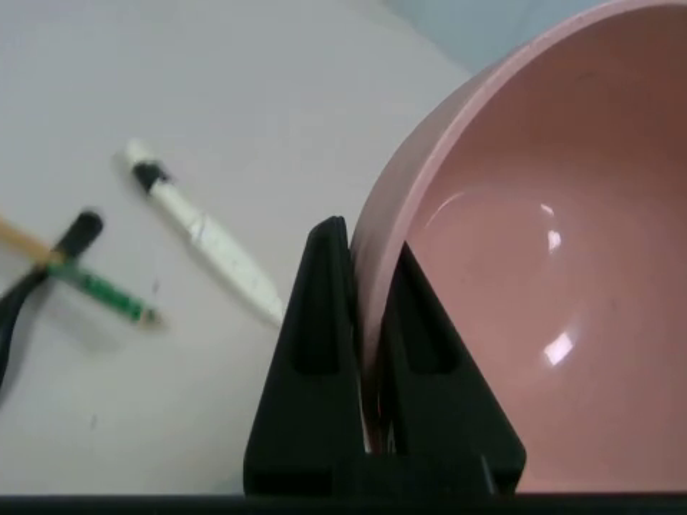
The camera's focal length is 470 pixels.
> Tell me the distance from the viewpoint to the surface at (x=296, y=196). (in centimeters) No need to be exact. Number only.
42
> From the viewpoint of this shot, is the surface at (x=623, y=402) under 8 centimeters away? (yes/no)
No
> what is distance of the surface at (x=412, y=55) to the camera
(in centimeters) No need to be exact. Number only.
74
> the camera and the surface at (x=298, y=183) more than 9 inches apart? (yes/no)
Yes
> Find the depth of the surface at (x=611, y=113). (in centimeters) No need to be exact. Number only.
13
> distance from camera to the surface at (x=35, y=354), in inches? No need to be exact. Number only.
10
